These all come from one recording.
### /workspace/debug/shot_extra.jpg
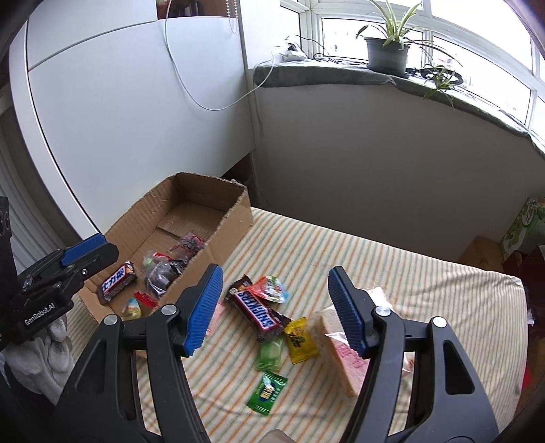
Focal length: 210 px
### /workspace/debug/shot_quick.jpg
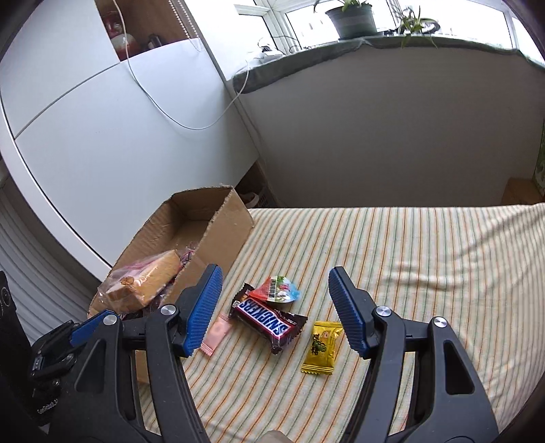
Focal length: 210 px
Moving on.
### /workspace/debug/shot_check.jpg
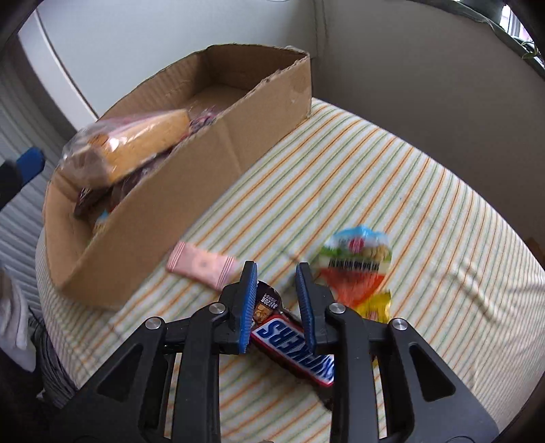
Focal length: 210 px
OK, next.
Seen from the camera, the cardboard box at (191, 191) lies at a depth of twelve centimetres.
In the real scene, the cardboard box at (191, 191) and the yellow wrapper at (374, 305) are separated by thirteen centimetres, point to point.
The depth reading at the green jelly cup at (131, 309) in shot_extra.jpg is nineteen centimetres.
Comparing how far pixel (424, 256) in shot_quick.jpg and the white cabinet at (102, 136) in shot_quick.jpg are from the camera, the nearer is pixel (424, 256) in shot_quick.jpg.
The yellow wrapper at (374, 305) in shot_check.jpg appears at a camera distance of ten centimetres.
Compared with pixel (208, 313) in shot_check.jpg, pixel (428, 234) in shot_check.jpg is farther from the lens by four centimetres.
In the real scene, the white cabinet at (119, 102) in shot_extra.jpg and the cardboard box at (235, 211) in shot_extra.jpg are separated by thirty-four centimetres, point to point.
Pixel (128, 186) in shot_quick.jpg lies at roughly thirty-eight centimetres from the camera.
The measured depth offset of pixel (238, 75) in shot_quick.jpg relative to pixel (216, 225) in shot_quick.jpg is thirty-four centimetres.
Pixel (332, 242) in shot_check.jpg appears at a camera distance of twelve centimetres.
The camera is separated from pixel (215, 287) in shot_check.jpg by twelve centimetres.
